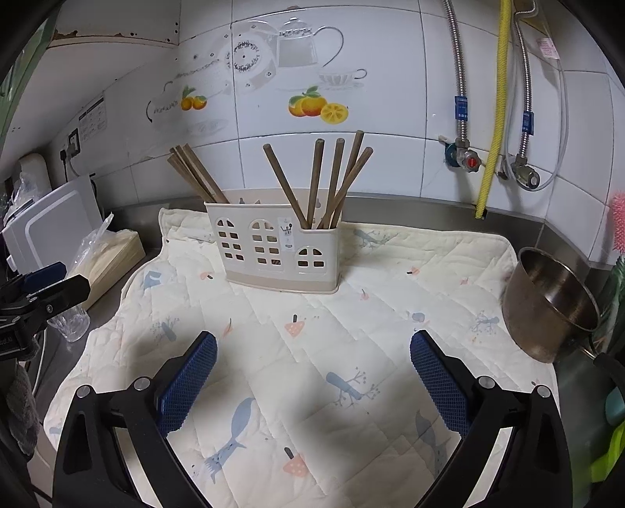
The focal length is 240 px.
Q1. Distance from the point at (x=384, y=383) to the point at (x=317, y=274)?
A. 27.4 inches
B. 17.4 inches
C. 11.0 inches
D. 7.0 inches
A1. D.

Q2. How far is the point at (x=441, y=326) from me, looking through this camera?
A. 8.1 inches
B. 11.4 inches
A2. B.

Q3. Depth of the point at (x=373, y=120) minus depth of the point at (x=490, y=347)?
A. 3.5 inches
B. 12.0 inches
C. 6.5 inches
A3. A.

Q4. What's the distance between the point at (x=138, y=297) and the point at (x=490, y=347)?
A. 22.4 inches
B. 13.3 inches
A4. A.

Q5. Tell me the distance between the point at (x=406, y=369) and the point at (x=373, y=120).
A. 14.5 inches
B. 3.6 inches
C. 7.3 inches
A5. A.

Q6. Find the depth of the point at (x=384, y=383).
A. 3.6 inches
B. 9.1 inches
C. 2.3 inches
D. 5.7 inches
A6. B.

